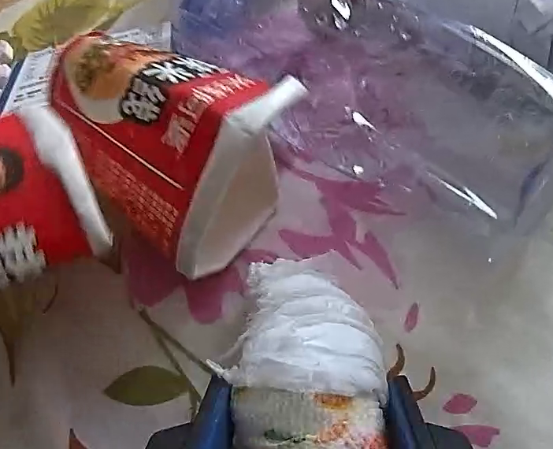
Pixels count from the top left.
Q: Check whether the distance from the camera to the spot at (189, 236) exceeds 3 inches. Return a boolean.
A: True
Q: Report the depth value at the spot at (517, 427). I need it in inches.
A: About 4.4 inches.
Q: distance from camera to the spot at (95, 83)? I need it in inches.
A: About 5.7 inches.
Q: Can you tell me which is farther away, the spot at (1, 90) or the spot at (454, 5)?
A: The spot at (1, 90).
